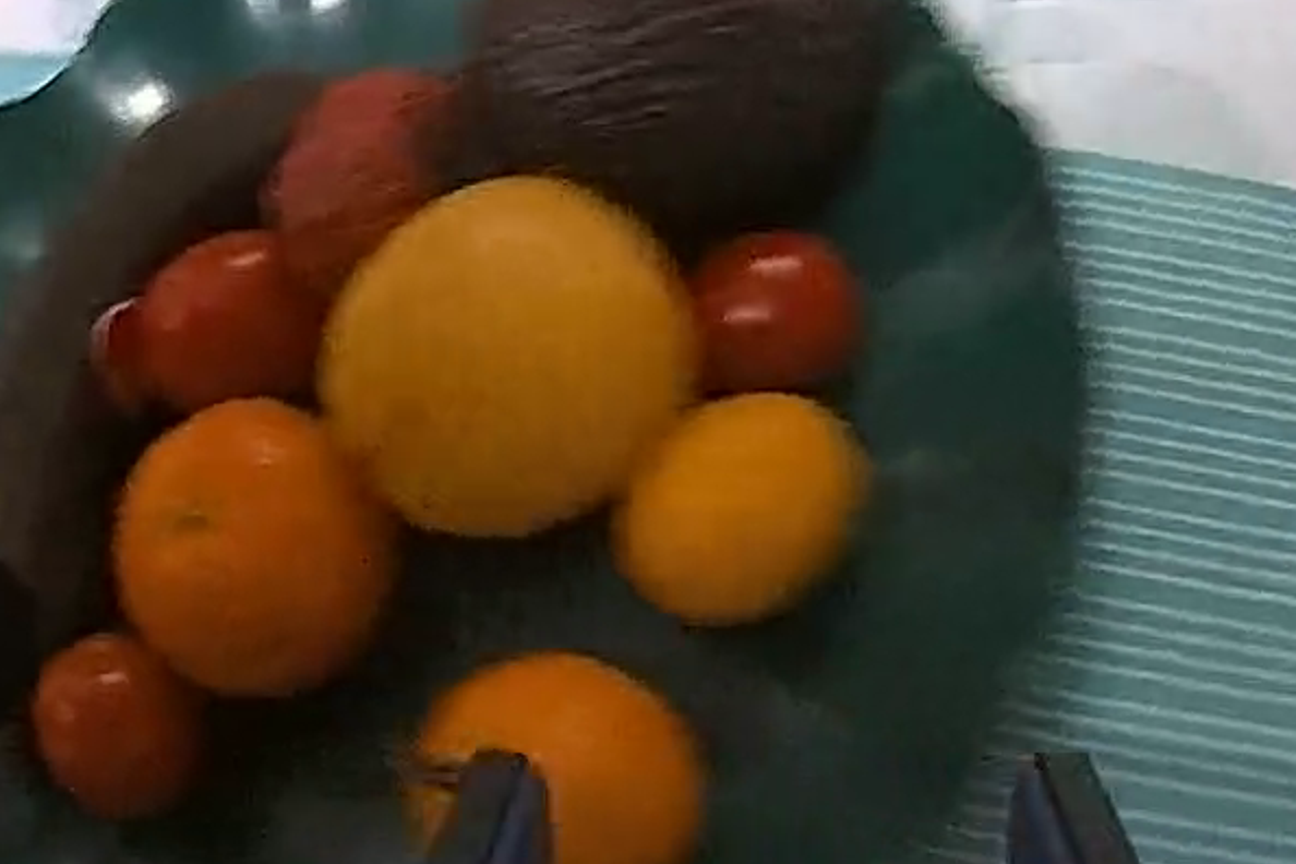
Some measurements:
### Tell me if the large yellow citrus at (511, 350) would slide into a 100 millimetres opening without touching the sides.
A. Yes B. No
A. Yes

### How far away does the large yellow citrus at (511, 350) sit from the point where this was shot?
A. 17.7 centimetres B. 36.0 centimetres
A. 17.7 centimetres

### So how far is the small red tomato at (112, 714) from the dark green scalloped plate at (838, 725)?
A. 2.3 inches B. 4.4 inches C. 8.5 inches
B. 4.4 inches

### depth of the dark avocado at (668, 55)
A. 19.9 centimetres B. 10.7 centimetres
A. 19.9 centimetres

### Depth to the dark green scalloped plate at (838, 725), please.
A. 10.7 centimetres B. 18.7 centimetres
B. 18.7 centimetres

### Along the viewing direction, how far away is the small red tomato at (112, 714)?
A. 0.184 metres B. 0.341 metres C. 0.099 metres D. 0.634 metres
A. 0.184 metres

